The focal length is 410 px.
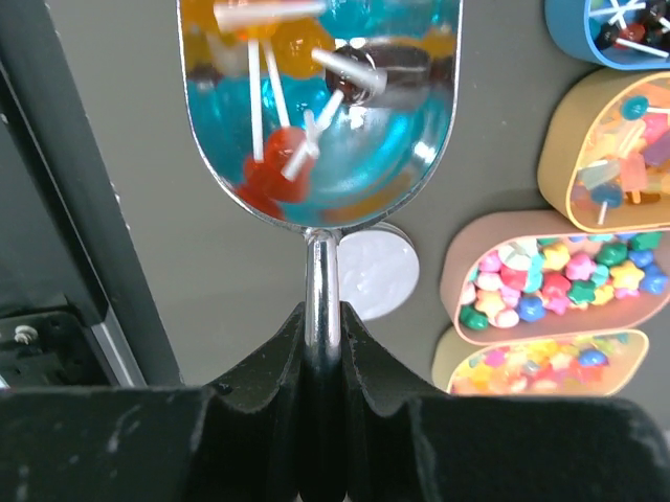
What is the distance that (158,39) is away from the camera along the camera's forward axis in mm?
212

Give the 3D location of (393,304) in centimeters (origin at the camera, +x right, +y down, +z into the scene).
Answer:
(4.7, 4.0, 32.9)

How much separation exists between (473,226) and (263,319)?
0.177 m

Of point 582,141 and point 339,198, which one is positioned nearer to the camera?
point 339,198

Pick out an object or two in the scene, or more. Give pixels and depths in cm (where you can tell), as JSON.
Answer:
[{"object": "shiny scoop", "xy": [403, 157]}, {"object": "orange tray", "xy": [553, 157], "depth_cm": 26.5}]

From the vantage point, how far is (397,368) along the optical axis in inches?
3.55

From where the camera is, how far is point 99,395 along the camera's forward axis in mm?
34

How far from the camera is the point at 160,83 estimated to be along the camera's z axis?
0.223m

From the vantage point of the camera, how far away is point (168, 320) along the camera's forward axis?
31.4 centimetres

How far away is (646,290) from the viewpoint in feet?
1.101

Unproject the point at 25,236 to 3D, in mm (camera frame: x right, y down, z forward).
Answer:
(-194, -11, 254)

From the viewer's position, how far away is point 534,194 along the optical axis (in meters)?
0.304

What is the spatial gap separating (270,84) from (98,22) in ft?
0.542

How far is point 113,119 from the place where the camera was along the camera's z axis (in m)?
0.230

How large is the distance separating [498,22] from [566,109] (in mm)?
69

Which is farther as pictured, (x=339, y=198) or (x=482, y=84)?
(x=482, y=84)

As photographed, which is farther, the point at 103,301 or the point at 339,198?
the point at 103,301

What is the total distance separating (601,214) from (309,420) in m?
0.283
